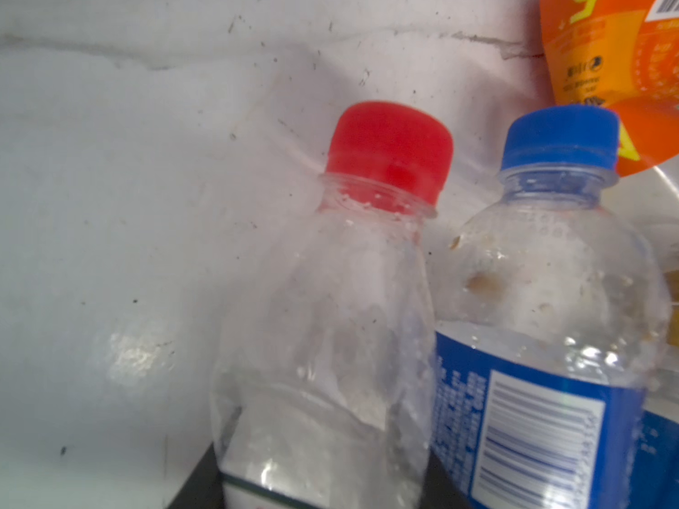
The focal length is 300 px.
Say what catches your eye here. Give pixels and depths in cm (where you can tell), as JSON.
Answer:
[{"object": "red-cap bottle", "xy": [327, 313]}, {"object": "blue-cap bottle", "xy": [553, 322], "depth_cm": 8.5}]

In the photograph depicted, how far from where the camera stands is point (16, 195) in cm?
8.2

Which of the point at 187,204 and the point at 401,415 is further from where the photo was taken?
the point at 187,204

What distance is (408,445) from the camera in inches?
2.97

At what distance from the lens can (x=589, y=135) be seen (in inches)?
3.68

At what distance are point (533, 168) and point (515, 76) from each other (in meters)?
0.053

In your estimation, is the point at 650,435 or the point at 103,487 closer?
the point at 103,487

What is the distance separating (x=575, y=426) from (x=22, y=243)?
0.513ft

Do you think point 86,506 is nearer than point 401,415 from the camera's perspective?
No

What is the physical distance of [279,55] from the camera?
0.327 feet

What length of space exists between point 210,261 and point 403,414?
7.2cm

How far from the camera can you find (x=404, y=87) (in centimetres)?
11.4

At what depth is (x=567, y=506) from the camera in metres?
0.079

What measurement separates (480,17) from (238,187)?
4.38 inches

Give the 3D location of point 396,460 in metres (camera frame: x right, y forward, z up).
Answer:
(0.012, 0.068, -0.042)

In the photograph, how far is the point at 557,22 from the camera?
0.360 ft

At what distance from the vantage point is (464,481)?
0.289 ft

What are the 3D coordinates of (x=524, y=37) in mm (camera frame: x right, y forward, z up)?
(75, 128, 82)
